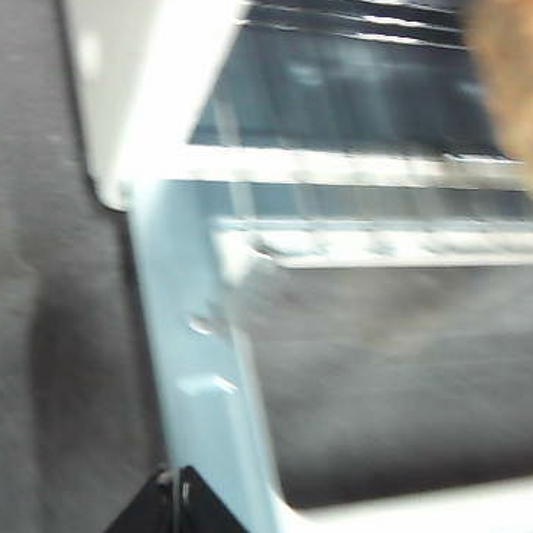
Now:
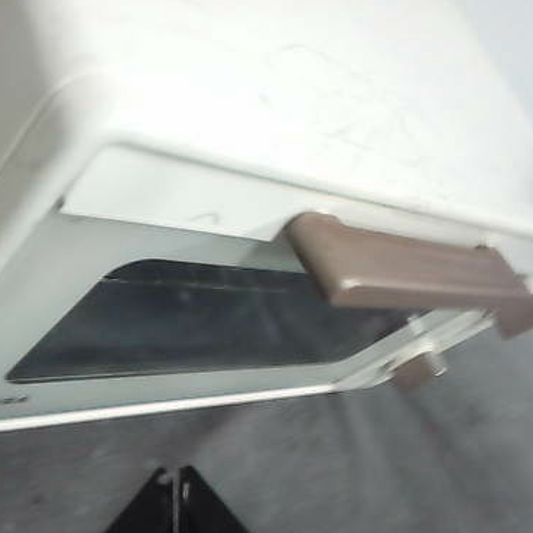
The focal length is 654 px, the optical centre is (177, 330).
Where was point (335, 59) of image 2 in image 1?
out of view
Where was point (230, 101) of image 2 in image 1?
out of view
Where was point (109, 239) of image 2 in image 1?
out of view
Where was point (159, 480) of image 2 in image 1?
on the gripper
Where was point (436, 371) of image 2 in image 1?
out of view
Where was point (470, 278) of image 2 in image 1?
out of view
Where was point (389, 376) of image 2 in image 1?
out of view
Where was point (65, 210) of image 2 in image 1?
out of view
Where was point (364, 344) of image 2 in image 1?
out of view
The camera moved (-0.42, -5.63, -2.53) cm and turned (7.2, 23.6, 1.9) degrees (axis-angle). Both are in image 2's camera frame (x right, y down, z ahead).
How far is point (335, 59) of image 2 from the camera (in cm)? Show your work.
Same point in image 1: out of view, so can't triangulate
Depth ~ 22.0 cm
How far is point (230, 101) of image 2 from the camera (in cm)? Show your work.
Same point in image 1: out of view, so can't triangulate
Depth ~ 15.9 cm
